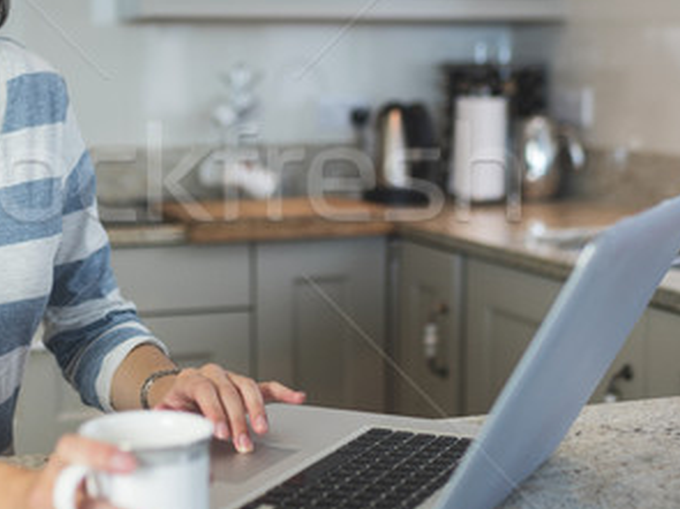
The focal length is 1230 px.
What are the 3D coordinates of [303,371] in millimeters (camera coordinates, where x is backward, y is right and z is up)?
(-2820, -85, -266)

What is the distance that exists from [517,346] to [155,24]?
1324 millimetres

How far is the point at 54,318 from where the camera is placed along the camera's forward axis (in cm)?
133

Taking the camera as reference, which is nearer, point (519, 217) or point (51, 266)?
point (51, 266)

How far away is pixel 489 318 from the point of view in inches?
101

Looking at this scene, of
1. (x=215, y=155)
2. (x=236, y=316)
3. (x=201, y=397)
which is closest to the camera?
(x=201, y=397)

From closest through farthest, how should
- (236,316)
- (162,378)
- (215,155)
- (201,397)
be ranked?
(201,397)
(162,378)
(236,316)
(215,155)

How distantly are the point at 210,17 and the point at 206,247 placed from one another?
23.0 inches

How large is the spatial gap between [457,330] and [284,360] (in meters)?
0.40

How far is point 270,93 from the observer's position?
328 centimetres

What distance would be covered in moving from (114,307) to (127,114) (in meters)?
1.92

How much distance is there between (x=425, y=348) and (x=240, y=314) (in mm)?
419

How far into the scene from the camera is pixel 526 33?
346cm

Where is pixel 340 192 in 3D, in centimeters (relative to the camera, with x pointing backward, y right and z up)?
(-333, 0, 17)

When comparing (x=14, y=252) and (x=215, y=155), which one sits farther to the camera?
(x=215, y=155)

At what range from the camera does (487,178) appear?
126 inches

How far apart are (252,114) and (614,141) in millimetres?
921

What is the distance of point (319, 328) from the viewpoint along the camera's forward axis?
2.82 metres

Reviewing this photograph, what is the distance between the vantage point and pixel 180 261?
8.75ft

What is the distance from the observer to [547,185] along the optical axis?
3.23m

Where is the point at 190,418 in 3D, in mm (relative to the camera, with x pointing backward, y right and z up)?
(-719, -87, -95)

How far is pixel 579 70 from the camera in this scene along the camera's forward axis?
3.24 meters

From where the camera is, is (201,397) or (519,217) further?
(519,217)
